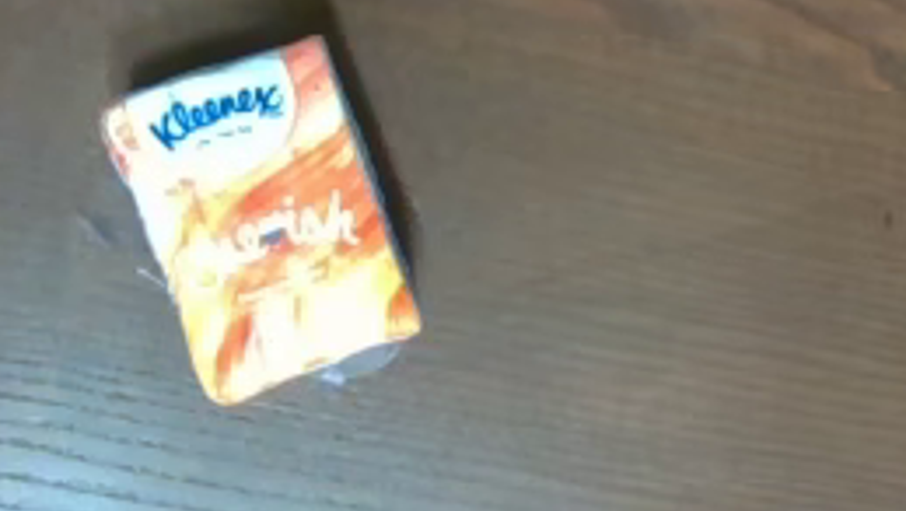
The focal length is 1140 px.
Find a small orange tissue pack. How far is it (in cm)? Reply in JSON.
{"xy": [236, 145], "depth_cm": 25.6}
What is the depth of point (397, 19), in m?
0.295
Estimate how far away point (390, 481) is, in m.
0.304
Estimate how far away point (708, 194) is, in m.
0.322
